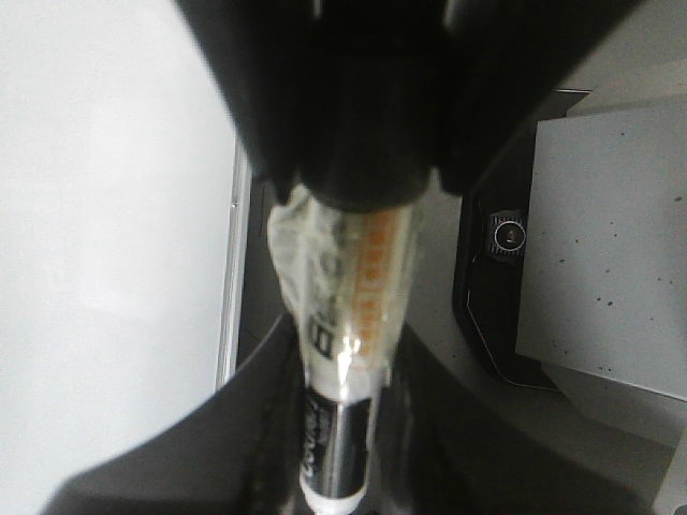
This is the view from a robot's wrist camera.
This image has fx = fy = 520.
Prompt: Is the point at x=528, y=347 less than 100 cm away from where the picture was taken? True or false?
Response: true

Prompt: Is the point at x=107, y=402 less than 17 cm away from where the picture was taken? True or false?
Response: false

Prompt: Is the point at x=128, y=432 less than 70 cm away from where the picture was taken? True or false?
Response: true

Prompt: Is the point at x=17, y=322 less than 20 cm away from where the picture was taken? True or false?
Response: false

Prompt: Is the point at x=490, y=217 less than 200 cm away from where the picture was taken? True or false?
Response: true

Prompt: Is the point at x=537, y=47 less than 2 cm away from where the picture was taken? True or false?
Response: false

